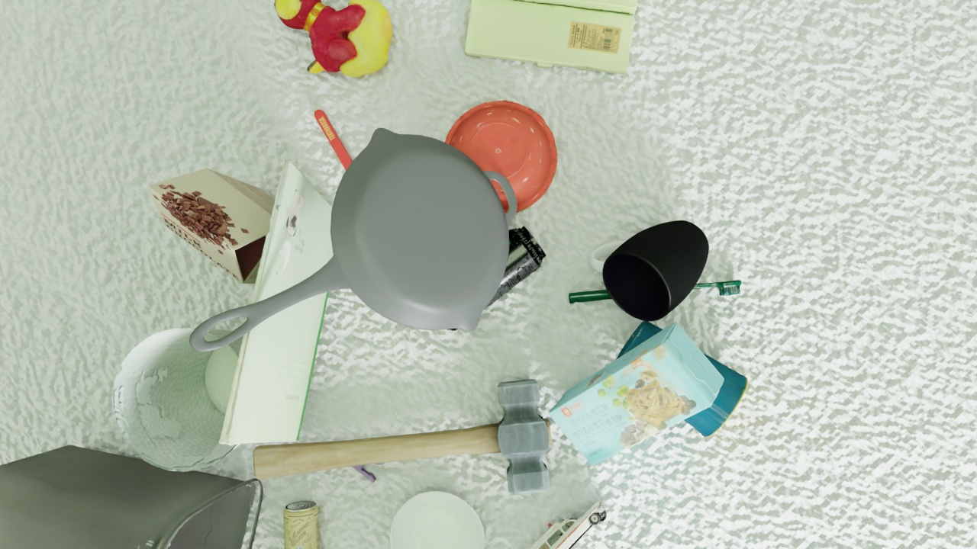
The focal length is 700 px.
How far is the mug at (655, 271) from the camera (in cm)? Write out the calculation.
Edges: (618, 306), (698, 226)
Physical span parallel to the image plane ≈ 12.0 cm
Span in the image = √((698 - 618)² + (306 - 226)²) = 113 px
Depth = focal length · physical span / span in the image = 700 · 12.0 / 113 = 74.3 cm
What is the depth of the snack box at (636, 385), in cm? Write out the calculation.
Edges: (568, 439), (705, 356)
Physical span parallel to the image plane ≈ 16.3 cm
Span in the image = √((705 - 568)² + (439 - 356)²) = 160 px
Depth = focal length · physical span / span in the image = 700 · 16.3 / 160 = 71.3 cm
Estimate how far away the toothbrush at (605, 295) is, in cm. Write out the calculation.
Edges: (568, 299), (739, 287)
Physical span parallel to the image plane ≈ 19.0 cm
Span in the image = √((739 - 568)² + (299 - 287)²) = 171 px
Depth = focal length · physical span / span in the image = 700 · 19.0 / 171 = 77.8 cm
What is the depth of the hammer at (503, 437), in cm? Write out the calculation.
Edges: (254, 474), (549, 431)
Physical span parallel to the image plane ≈ 32.6 cm
Span in the image = √((549 - 254)² + (474 - 431)²) = 298 px
Depth = focal length · physical span / span in the image = 700 · 32.6 / 298 = 76.6 cm
